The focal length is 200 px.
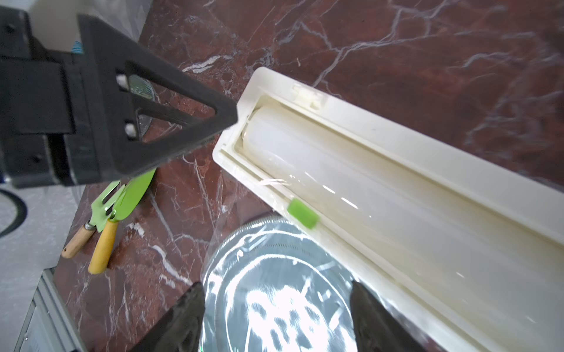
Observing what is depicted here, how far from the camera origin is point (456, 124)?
174 millimetres

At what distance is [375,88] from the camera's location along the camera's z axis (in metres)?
0.21

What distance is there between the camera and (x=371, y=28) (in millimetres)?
217

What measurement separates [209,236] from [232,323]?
0.331 feet

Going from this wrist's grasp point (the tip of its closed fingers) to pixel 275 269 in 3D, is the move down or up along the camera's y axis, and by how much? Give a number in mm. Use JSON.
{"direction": "down", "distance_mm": 42}

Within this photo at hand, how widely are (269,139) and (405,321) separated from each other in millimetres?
186

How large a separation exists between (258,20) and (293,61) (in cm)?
9.5

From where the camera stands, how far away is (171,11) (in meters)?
0.39

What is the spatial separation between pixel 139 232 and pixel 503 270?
423 mm

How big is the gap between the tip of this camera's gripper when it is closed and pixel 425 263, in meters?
0.09

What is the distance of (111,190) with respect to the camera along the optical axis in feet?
1.26

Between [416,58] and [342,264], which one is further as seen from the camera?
[416,58]

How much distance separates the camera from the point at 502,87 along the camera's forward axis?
16.4 cm

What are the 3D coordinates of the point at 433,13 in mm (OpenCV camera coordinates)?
(155, -149, 193)

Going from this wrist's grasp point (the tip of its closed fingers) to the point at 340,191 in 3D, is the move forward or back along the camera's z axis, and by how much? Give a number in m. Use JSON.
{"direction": "forward", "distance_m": 0.043}

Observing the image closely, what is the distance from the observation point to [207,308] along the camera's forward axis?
24.1 cm

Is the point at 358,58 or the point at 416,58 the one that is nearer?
the point at 416,58

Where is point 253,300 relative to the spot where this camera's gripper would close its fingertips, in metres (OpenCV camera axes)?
(-0.025, 0.078, 0.126)

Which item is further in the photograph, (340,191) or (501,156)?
(501,156)

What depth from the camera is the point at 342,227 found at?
0.441ft

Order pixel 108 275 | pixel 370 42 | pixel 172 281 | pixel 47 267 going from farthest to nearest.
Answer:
pixel 47 267 → pixel 108 275 → pixel 172 281 → pixel 370 42

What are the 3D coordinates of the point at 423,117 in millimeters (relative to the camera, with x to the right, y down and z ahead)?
(139, -53, 186)

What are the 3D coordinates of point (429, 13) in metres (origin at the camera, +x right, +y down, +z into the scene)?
(0.152, -0.151, 0.195)

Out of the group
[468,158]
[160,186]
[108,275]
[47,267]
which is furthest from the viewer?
[47,267]

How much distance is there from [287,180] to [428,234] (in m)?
0.09

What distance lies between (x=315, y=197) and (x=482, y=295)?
0.324 feet

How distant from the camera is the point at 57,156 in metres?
0.08
